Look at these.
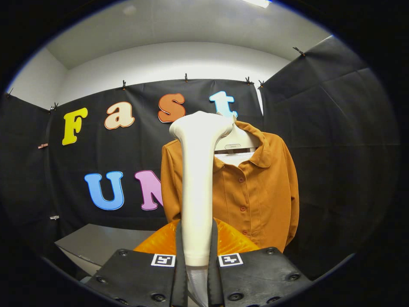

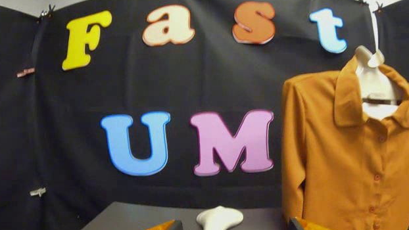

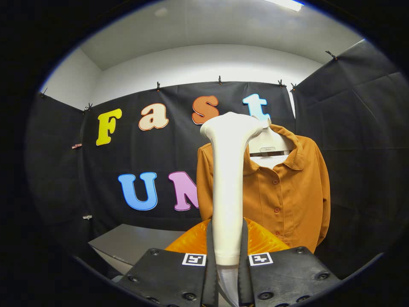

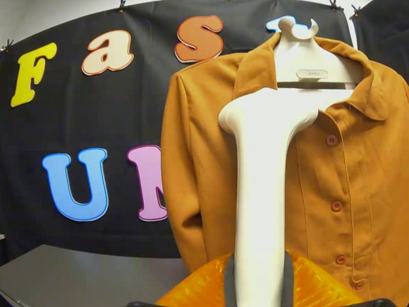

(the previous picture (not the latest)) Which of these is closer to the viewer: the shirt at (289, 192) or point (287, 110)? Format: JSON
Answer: {"value": "shirt at (289, 192)"}
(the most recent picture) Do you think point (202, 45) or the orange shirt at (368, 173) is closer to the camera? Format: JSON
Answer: {"value": "orange shirt at (368, 173)"}
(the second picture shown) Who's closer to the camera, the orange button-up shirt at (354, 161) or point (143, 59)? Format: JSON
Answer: {"value": "orange button-up shirt at (354, 161)"}
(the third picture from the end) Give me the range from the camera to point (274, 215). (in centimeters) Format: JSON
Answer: {"value_cm": 50.9}
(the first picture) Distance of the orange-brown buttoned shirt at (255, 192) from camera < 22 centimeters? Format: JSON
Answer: {"value": false}
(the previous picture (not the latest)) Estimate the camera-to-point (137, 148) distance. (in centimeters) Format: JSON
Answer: {"value_cm": 93.7}
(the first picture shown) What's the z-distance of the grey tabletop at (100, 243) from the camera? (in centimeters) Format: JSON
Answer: {"value_cm": 32.9}
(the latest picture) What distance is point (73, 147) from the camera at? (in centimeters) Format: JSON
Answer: {"value_cm": 83.3}
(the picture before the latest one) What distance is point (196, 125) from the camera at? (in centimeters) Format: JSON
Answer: {"value_cm": 97.7}
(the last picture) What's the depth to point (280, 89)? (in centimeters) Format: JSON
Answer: {"value_cm": 29.6}
